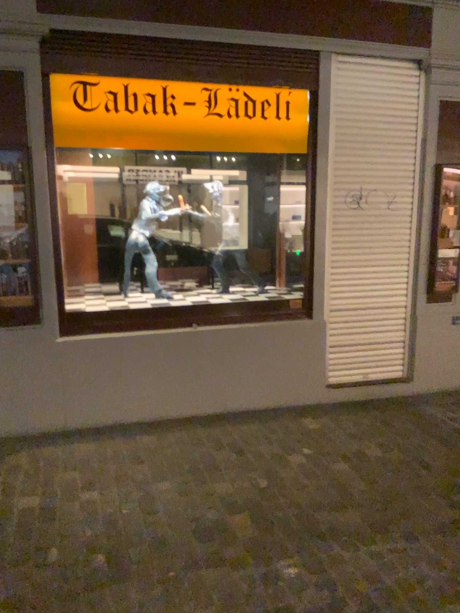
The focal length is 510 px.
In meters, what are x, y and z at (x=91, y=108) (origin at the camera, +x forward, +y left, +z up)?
(3.30, 0.89, 1.24)

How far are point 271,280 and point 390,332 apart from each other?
1.13 metres

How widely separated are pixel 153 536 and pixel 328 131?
114 inches

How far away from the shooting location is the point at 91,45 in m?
3.18

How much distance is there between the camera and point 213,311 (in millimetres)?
3791

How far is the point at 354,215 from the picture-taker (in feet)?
12.8

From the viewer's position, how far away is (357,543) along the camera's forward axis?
2.36 metres

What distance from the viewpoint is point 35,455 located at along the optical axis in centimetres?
310

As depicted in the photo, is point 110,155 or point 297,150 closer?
point 110,155

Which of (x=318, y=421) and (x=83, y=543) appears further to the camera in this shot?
(x=318, y=421)

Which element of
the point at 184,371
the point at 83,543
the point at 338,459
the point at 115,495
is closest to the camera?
the point at 83,543

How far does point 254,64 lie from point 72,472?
2.87m

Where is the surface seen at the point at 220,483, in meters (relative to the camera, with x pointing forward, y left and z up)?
(2.83, 0.05, -1.02)

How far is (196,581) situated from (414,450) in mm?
1760

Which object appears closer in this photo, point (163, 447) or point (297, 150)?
point (163, 447)

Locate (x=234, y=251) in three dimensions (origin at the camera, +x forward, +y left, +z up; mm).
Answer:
(4070, -46, 386)

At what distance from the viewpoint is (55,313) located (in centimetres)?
335

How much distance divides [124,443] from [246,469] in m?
0.83

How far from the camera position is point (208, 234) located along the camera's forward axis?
13.1ft

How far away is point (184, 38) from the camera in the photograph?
3293mm

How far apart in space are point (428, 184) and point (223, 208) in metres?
1.62

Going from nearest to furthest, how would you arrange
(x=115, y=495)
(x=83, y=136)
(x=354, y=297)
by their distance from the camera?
(x=115, y=495) < (x=83, y=136) < (x=354, y=297)

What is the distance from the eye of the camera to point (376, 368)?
13.7 feet
